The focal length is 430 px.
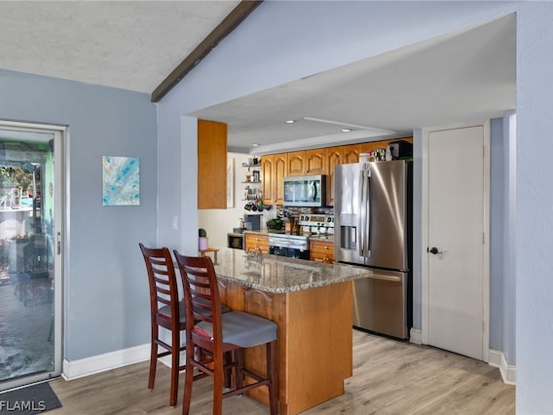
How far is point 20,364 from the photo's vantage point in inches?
133

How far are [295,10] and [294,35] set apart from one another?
13 centimetres

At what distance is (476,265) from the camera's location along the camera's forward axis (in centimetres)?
375

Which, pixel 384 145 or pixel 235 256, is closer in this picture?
pixel 235 256

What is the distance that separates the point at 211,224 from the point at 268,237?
4.64 ft

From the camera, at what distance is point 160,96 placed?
370 cm

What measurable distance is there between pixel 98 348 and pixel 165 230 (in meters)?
1.10

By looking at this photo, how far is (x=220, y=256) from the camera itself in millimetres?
3859

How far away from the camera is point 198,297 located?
264cm

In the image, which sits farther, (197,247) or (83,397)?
(197,247)

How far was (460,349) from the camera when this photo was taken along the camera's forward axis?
3869mm

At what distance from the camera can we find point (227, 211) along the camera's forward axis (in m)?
7.55

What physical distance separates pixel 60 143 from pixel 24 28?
0.98 m

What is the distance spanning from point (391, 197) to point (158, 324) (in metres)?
2.49

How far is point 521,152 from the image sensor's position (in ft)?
5.11

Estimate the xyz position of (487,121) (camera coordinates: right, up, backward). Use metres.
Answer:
(1.79, 0.73, -3.62)

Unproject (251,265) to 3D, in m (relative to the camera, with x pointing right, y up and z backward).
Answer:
(-0.19, -0.45, -3.38)

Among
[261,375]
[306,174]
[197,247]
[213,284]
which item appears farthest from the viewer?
[306,174]

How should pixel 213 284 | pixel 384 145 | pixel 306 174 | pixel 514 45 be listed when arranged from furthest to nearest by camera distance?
pixel 306 174, pixel 384 145, pixel 213 284, pixel 514 45

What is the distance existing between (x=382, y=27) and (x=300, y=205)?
400 centimetres

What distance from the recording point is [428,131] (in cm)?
406

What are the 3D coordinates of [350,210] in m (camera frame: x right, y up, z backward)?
(0.80, -0.04, -4.65)

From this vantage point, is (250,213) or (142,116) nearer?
(142,116)
